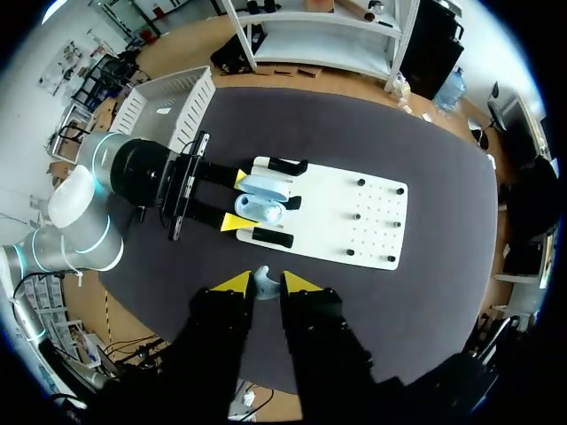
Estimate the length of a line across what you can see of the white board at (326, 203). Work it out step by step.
Physical size ≈ 15.6 cm
Opposite edges: (316, 257), (333, 168)
Apparent size = sqrt((333 - 316)^2 + (257 - 168)^2) = 91 px
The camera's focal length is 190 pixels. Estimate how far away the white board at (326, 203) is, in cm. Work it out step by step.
Distance = focal length * physical size / apparent size = 190 * 15.6 / 91 = 32.6 cm
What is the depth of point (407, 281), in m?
0.26
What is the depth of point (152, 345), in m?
0.81
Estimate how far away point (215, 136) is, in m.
0.38
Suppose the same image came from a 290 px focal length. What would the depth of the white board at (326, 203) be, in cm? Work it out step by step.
Distance = focal length * physical size / apparent size = 290 * 15.6 / 91 = 49.7 cm
